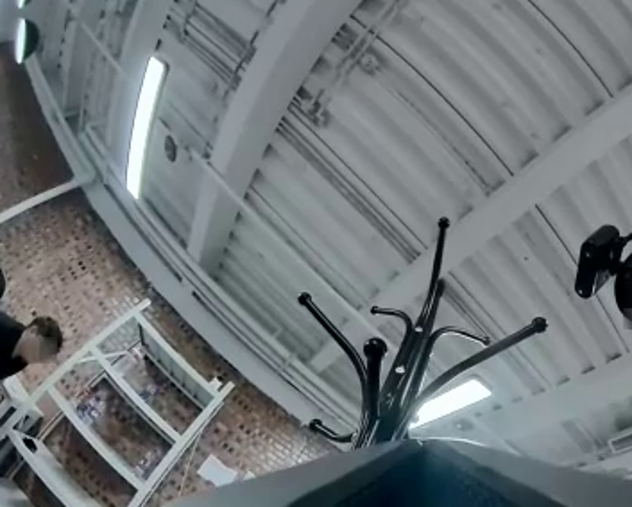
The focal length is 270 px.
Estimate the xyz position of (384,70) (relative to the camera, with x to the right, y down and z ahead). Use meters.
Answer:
(0.336, -1.157, 1.560)

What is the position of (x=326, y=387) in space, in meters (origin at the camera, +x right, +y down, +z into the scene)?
(0.043, 1.308, 2.510)

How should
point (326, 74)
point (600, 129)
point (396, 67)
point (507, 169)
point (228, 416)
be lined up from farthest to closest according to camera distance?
point (228, 416), point (326, 74), point (396, 67), point (507, 169), point (600, 129)

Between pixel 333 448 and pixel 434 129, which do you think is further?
pixel 333 448

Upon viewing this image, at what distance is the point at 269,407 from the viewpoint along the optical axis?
2631mm

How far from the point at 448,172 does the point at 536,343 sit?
148.2cm

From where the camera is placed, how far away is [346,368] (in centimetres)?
282.6

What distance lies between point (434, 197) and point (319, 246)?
105.5 centimetres

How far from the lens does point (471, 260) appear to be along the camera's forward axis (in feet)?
5.39

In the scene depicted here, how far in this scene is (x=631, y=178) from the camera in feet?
2.81

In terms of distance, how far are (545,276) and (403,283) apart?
39.25 inches

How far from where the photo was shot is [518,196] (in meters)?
1.13

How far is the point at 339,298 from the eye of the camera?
1.96 meters

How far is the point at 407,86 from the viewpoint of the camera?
4.977 ft

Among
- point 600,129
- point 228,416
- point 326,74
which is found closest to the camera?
point 600,129

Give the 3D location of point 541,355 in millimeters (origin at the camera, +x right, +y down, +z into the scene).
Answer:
(1742, 785, 1516)

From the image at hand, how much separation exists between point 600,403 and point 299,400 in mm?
2929

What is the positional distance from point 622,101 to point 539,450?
3.39 meters

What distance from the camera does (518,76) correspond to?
1.12 metres

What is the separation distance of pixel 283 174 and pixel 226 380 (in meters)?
2.03

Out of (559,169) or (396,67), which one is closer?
(559,169)

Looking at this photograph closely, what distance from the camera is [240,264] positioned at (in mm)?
3049

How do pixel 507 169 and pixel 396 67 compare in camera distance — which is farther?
pixel 396 67
